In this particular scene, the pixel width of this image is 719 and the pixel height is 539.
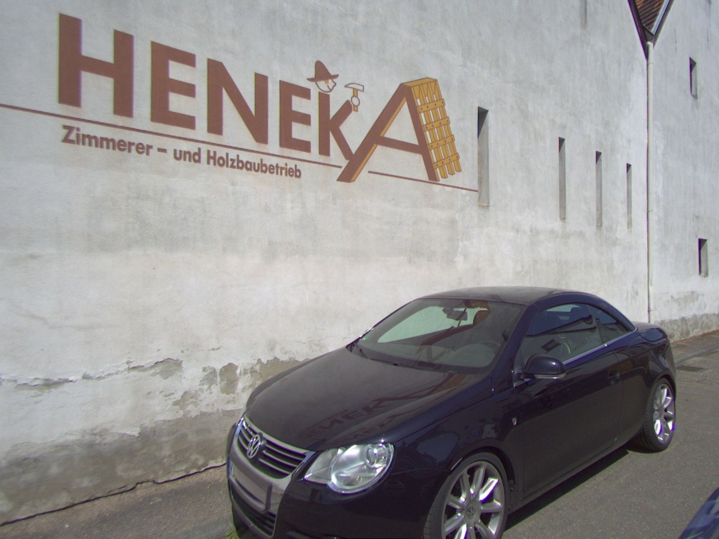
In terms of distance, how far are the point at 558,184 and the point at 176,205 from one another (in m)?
5.59

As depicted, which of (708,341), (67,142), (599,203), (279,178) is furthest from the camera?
(708,341)

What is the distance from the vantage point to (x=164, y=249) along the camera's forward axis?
3377 mm

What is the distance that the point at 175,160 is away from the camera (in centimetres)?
347

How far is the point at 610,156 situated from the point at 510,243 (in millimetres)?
3426

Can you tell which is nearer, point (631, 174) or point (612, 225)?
point (612, 225)

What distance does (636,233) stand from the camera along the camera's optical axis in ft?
27.3

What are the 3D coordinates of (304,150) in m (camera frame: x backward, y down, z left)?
(-4.14, -1.06, 0.51)

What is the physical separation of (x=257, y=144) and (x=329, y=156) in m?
0.73

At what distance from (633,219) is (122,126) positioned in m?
8.63

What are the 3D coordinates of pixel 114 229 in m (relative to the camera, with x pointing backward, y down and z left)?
(-3.22, -0.27, 1.73)

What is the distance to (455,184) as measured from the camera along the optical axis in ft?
17.5

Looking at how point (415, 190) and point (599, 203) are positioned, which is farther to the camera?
point (599, 203)

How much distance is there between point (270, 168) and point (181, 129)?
0.76 meters

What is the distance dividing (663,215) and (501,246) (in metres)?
5.68

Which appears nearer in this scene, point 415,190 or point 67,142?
point 67,142

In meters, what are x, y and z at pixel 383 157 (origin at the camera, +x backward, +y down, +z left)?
(-4.71, -1.14, -0.27)

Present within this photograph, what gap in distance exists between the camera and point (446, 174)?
17.2 ft

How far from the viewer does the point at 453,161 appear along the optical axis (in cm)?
528

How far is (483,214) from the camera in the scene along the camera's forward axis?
565 cm

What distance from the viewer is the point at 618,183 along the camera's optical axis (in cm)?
790

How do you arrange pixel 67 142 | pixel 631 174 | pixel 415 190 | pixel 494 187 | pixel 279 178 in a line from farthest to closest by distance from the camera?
1. pixel 631 174
2. pixel 494 187
3. pixel 415 190
4. pixel 279 178
5. pixel 67 142

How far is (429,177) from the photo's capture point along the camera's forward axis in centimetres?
508
